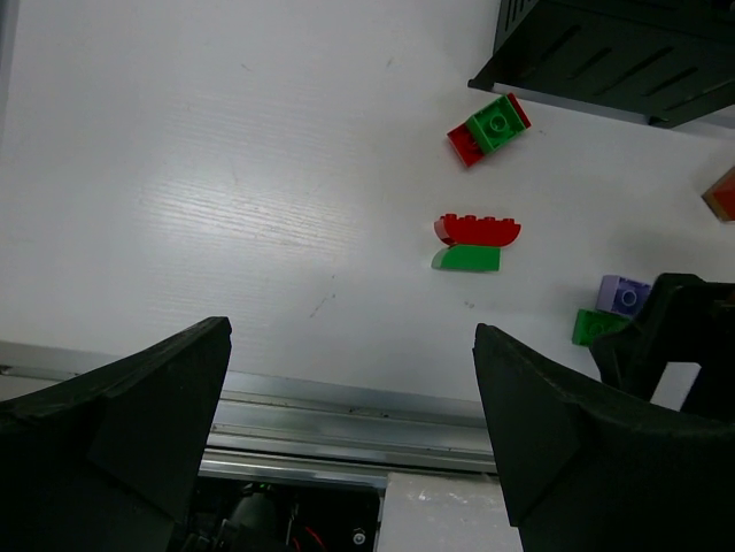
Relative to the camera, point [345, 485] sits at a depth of 373 mm.
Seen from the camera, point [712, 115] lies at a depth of 397 mm.
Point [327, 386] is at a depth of 380 mm.
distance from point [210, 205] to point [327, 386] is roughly 177 mm
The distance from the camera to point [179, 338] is 122 mm.
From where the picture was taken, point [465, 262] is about 355 mm away.
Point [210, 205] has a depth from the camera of 363 mm.
